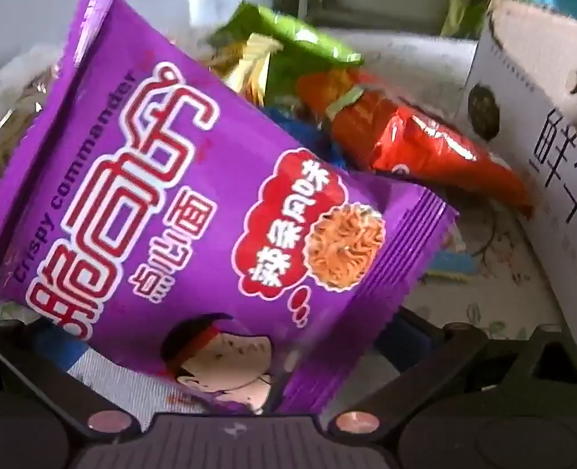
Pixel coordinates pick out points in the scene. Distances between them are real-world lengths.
measured distance the spot at pixel (425, 380) to the spot at pixel (390, 444):
1.8 cm
measured depth of the spot at pixel (574, 73):
29.1 cm
range delta the spot at pixel (341, 404) minus the spot at pixel (163, 457):
11.0 cm
sensor-to-spot at pixel (425, 380) distance:
7.2 cm
camera depth of the spot at pixel (441, 377):
7.2 cm
depth at the spot at pixel (390, 444):
5.7 cm
the spot at pixel (35, 467) distance to camera:
4.2 cm
